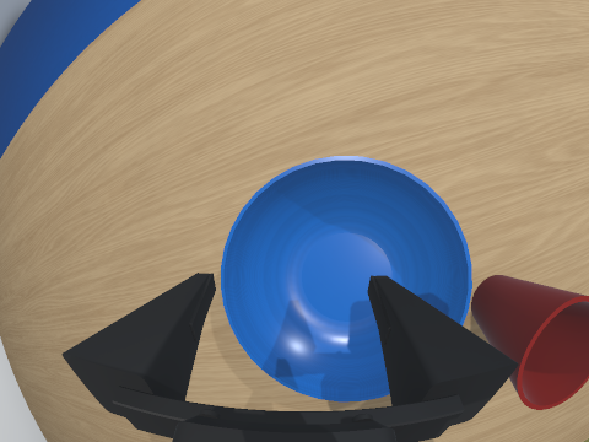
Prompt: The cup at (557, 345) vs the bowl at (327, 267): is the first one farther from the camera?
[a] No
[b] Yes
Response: a

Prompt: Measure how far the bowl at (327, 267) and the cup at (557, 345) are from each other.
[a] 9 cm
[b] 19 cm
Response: b

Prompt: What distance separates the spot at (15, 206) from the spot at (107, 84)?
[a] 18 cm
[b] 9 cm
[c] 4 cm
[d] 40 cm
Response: d

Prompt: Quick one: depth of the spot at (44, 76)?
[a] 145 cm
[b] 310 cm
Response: a

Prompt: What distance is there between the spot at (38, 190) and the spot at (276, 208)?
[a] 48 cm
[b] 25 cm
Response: a

